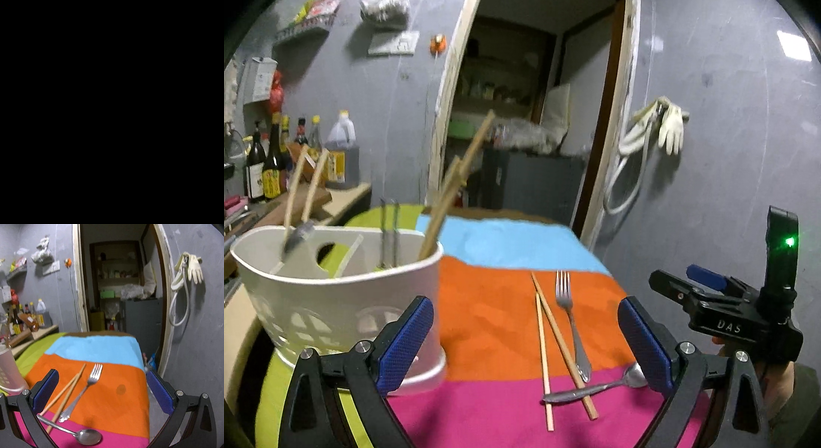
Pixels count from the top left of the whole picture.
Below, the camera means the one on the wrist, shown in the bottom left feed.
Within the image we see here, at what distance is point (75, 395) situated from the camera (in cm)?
19.9

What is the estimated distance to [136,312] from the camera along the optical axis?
110.8 centimetres

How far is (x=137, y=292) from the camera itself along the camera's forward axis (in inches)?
44.49

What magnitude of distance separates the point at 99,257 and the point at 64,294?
1.50m

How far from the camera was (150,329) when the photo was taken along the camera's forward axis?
118.7 centimetres

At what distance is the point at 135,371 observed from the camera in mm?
269

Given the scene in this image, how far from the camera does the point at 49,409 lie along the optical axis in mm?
153

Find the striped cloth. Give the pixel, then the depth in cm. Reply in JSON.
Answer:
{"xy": [125, 398], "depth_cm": 19.4}

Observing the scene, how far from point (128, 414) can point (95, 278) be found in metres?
2.02

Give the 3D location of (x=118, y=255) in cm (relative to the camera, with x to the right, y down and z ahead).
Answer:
(16.4, -155.1, 161.5)

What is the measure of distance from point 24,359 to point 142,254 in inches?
85.67

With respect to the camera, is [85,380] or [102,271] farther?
[102,271]

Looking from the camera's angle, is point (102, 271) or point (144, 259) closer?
point (144, 259)

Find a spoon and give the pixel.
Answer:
[84, 436]

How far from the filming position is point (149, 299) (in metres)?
1.08

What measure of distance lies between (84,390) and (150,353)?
47.58 inches

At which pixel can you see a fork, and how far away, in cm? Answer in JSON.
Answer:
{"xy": [85, 387], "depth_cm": 22.4}

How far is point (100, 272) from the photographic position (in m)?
1.74

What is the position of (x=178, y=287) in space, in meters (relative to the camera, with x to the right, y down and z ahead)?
(0.450, -0.321, 0.550)

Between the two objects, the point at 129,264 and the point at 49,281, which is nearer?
the point at 49,281
